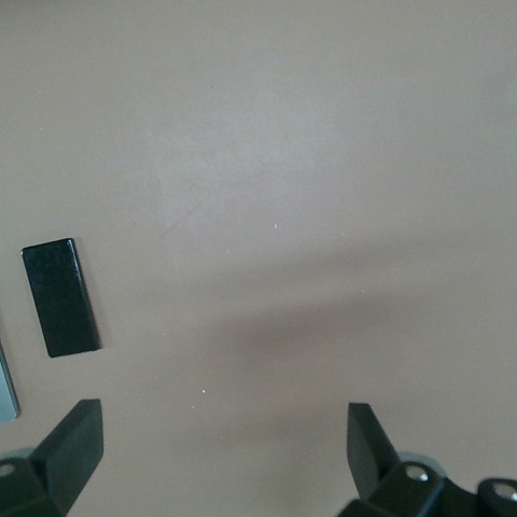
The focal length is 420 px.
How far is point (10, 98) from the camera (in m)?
0.537
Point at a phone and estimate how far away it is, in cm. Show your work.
Position in the image: (52, 263)
Edge pixels: (46, 243), (75, 352)
Size in the image = √((75 − 46)² + (352 − 243)²) = 113 px
Actual size ≈ 15.5 cm
Distance from the camera = focal length × actual size ÷ size in the image = 420 × 15.5 ÷ 113 = 57.6 cm
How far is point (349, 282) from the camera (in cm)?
55.3
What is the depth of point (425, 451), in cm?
57.6
